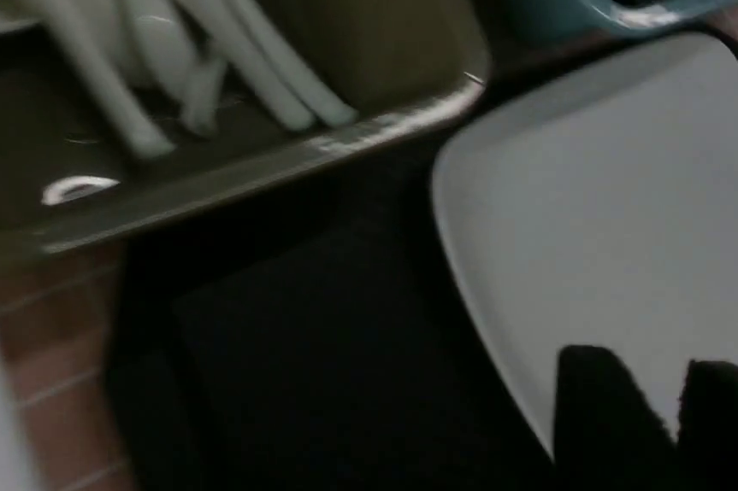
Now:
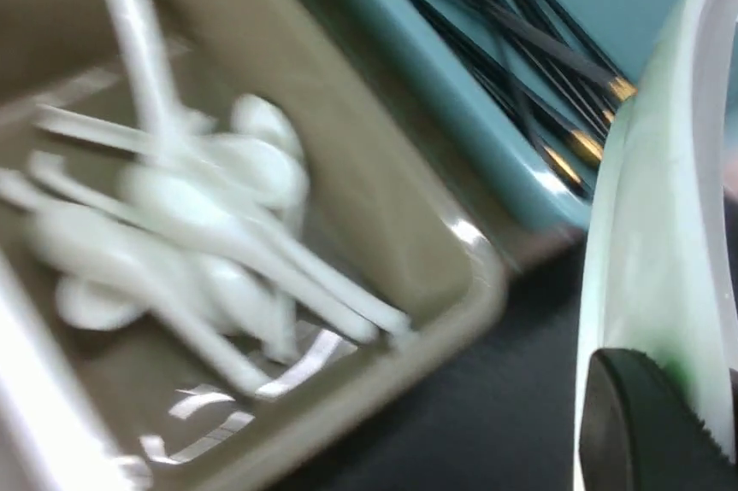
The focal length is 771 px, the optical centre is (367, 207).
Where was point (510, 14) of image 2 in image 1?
out of view
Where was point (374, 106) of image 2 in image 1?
out of view
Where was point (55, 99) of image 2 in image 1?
out of view
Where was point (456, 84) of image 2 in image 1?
out of view
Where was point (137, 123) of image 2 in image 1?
out of view
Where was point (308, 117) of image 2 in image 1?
out of view
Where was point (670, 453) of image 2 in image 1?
on the gripper
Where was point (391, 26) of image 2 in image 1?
out of view
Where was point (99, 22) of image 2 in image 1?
out of view
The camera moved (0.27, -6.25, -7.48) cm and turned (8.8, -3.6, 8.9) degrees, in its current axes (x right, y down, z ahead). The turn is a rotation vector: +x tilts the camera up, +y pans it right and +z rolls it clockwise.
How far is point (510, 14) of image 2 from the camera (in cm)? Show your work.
In image 1: out of view, so can't triangulate
Depth by eye ~ 60.4 cm
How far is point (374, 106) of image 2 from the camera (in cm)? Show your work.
In image 1: out of view, so can't triangulate
Depth by eye ~ 44.7 cm
